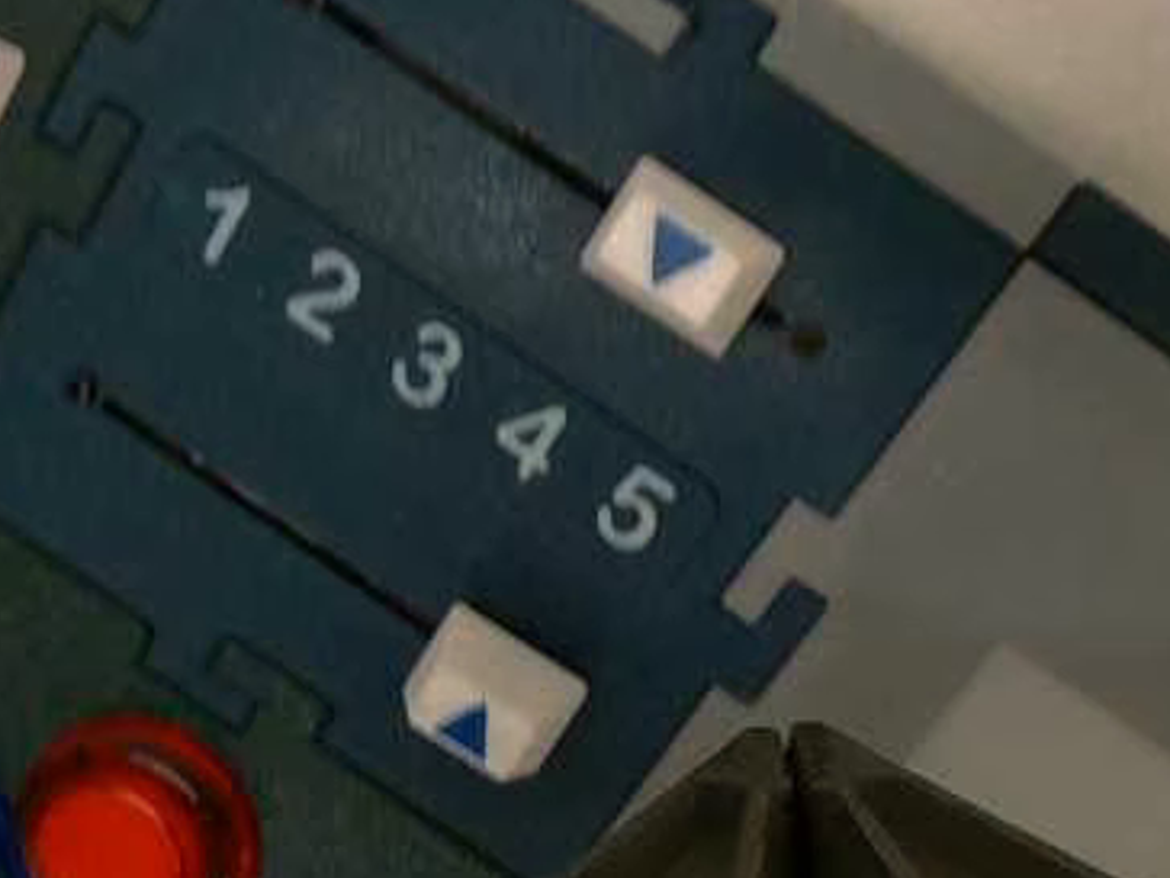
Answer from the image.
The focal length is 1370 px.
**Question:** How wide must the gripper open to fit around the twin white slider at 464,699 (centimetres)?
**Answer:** 1.9 cm

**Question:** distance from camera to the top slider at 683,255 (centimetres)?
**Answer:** 14.1 cm

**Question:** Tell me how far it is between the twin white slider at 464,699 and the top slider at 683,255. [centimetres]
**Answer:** 5.5 cm

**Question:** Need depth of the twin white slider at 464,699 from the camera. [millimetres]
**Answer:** 153 mm

